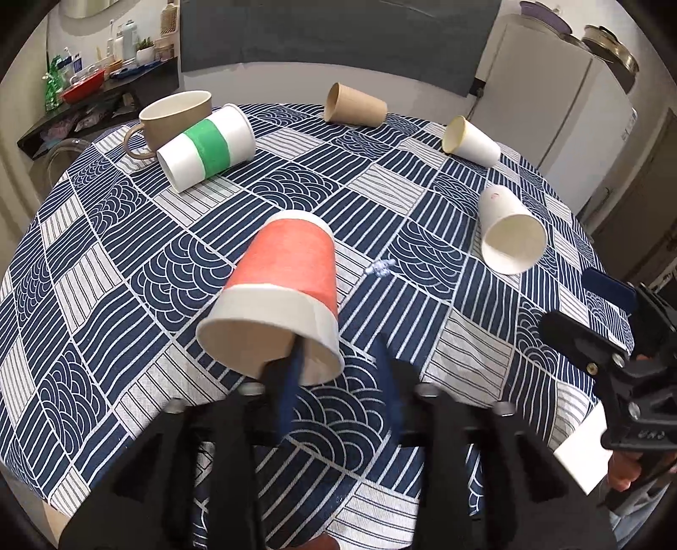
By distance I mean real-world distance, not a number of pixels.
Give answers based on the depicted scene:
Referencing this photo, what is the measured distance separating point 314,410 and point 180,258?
0.156m

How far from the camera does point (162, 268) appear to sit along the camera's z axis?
0.177 meters

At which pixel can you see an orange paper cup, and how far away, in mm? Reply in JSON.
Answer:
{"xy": [284, 292], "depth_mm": 110}

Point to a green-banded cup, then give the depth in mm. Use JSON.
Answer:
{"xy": [207, 146], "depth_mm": 204}

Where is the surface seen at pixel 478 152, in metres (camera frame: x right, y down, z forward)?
(0.236, -0.206, 0.356)

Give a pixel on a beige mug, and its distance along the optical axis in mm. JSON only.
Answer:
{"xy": [174, 119], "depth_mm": 210}

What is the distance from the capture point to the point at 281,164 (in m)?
0.277

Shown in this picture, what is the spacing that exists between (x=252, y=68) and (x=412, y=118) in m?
0.659

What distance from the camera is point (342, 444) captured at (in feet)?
0.438

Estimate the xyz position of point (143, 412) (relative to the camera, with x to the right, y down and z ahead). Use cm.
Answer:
(-12.6, 8.8, 11.6)

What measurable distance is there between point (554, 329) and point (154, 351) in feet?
0.782

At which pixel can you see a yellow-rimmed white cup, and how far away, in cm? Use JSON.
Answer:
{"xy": [470, 142], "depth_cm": 34.1}

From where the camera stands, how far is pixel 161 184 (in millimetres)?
231

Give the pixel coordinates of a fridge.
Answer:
[550,106]

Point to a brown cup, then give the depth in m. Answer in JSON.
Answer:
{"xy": [356, 106], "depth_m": 0.332}

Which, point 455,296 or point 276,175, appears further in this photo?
point 276,175

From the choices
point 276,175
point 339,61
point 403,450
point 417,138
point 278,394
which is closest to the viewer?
point 278,394

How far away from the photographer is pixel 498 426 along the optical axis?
0.057 m

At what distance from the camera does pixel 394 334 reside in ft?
0.600

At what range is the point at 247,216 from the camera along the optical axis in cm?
22.3

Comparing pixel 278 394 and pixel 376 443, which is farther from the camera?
pixel 376 443

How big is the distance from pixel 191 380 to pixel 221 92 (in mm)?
1019

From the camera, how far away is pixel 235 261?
19.4cm
